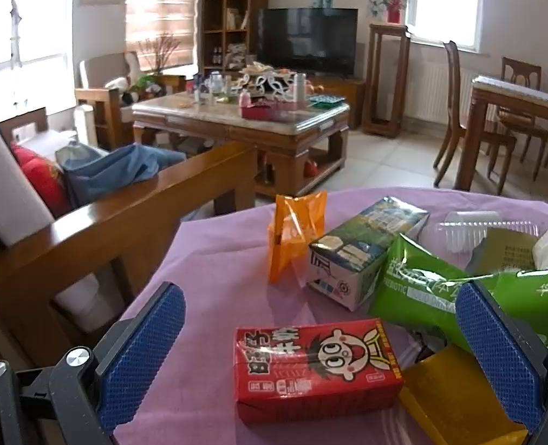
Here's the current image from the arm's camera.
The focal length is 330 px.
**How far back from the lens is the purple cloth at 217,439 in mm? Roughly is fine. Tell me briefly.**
Close to 151 millimeters.

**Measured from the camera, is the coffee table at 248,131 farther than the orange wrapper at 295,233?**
Yes.

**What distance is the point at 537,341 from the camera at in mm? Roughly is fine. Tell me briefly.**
Looks like 64 millimeters.

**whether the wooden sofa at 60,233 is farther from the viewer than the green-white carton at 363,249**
Yes.

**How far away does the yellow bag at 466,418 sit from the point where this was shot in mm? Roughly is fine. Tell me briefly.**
About 139 millimeters from the camera.

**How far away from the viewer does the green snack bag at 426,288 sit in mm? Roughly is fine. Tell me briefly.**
Around 183 millimeters.

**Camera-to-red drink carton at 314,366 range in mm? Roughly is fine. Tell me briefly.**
It's roughly 162 millimeters from the lens.

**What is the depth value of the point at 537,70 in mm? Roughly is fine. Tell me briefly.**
2112 millimeters.

